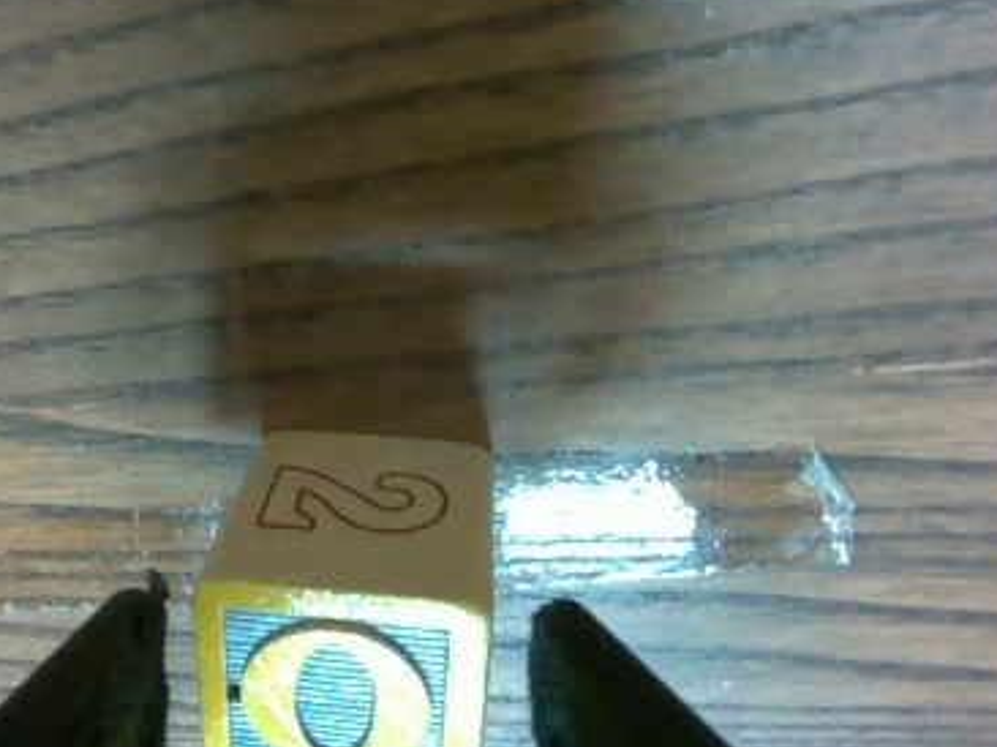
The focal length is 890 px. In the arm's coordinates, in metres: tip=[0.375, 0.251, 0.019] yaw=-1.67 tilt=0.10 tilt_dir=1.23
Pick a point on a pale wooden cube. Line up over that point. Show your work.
Pale wooden cube: at (344, 582)
Where the gripper would land: (369, 642)
Gap right in the image ≈ -0.002 m
Gap up in the image ≈ 0.011 m
Image right, in the arm's axes = (cos(yaw), sin(yaw)) = (cos(-1.67), sin(-1.67)) = (-0.099, -0.995)
Image up, in the arm's axes = (-sin(yaw), cos(yaw)) = (0.995, -0.099)
Move = gap right * image right + gap up * image up = -0.002 * (-0.099, -0.995) + 0.011 * (0.995, -0.099) = (0.011, 0.001) m
Target = tip + move = (0.375, 0.251) + (0.011, 0.001) = (0.386, 0.252) m
Length of the move = sqrt(0.011^2 + 0.001^2) = 0.011 m
Lined up already (within 0.02 m)? 0.011 < 0.02, so yes
